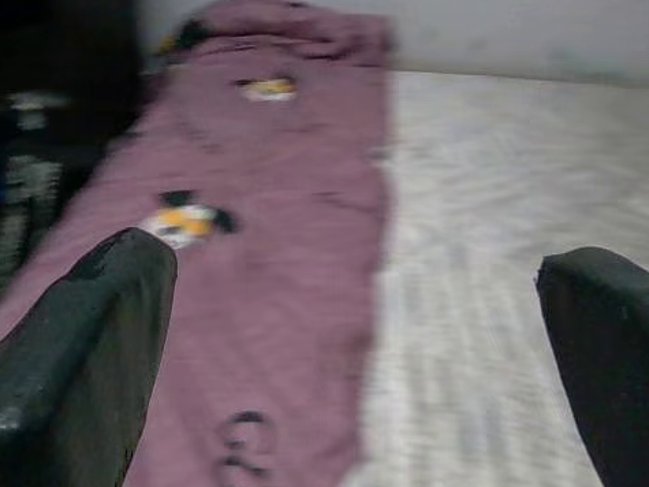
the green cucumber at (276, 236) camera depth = Not in view
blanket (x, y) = (272, 229)
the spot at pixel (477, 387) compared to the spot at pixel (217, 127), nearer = The spot at pixel (477, 387)
